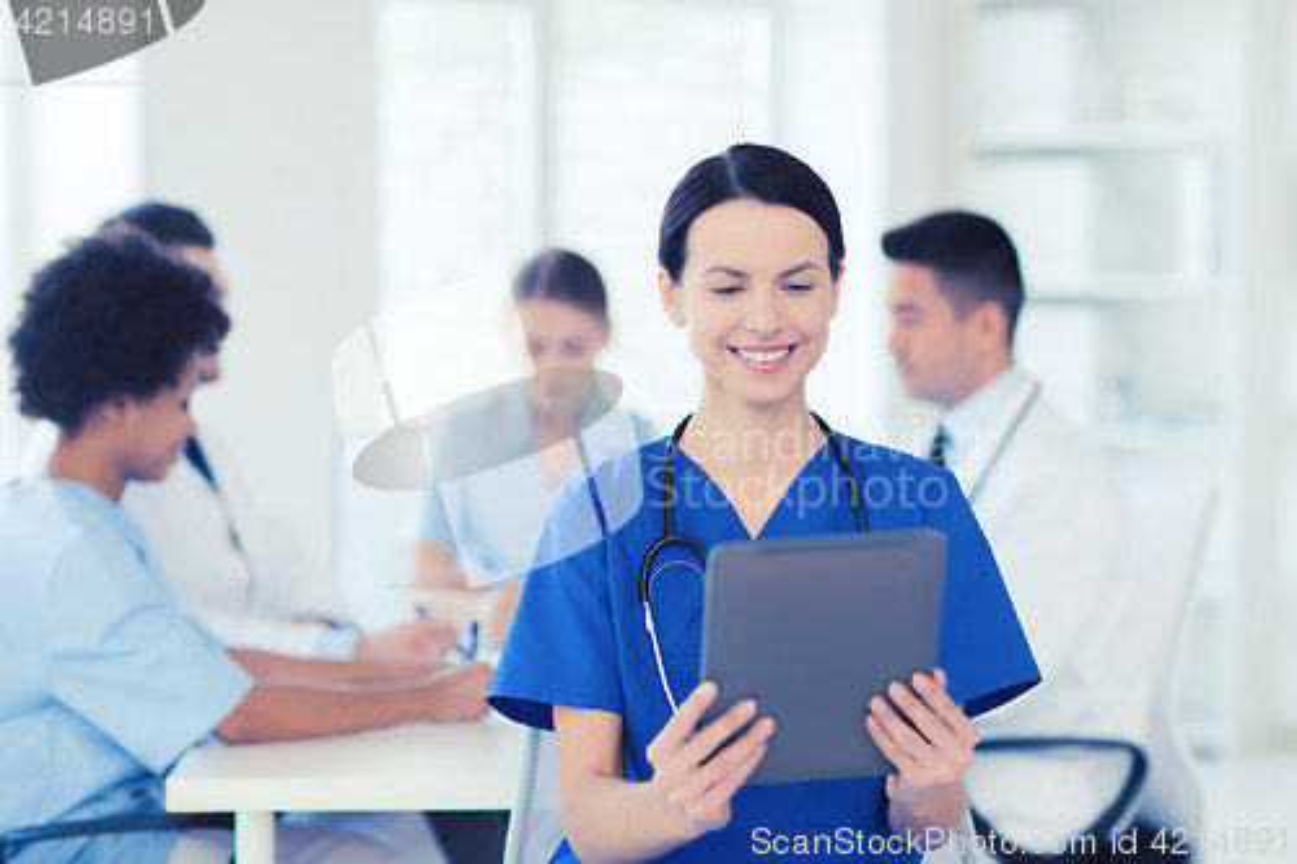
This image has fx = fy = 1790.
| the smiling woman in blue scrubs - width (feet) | 1.4 |
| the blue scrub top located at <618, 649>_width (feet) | 1.5 |
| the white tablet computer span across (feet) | 0.6 |
